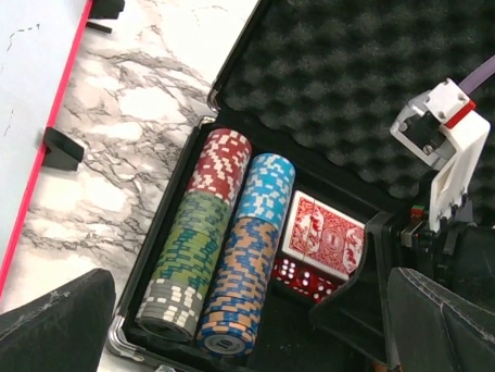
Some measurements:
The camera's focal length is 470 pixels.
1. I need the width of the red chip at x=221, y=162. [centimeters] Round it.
4 cm wide.
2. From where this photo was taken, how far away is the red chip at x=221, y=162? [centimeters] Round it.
Roughly 37 cm.
